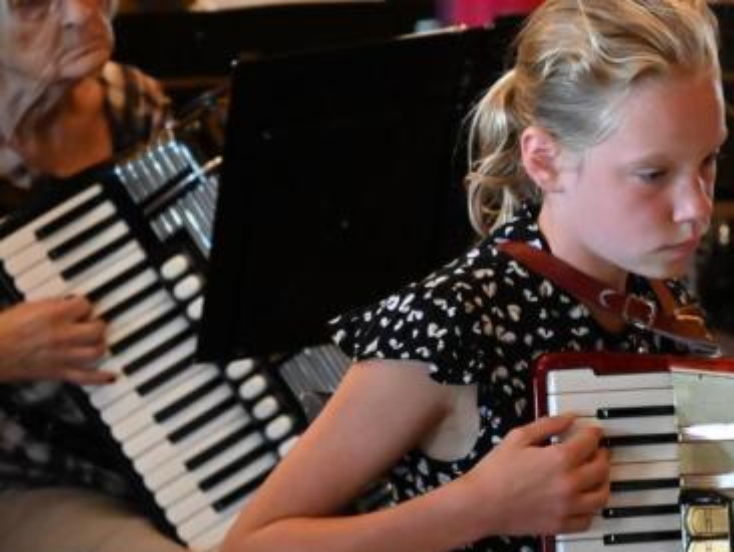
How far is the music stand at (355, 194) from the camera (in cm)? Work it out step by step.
Endpoints: (320, 51), (320, 341)
Real size ≈ 24.4 cm
Apparent size = 341 - 51 = 290 px
Focal length ≈ 9020 px
Distance from the camera = focal length · real size / apparent size = 9020 · 24.4 / 290 = 758.9 cm
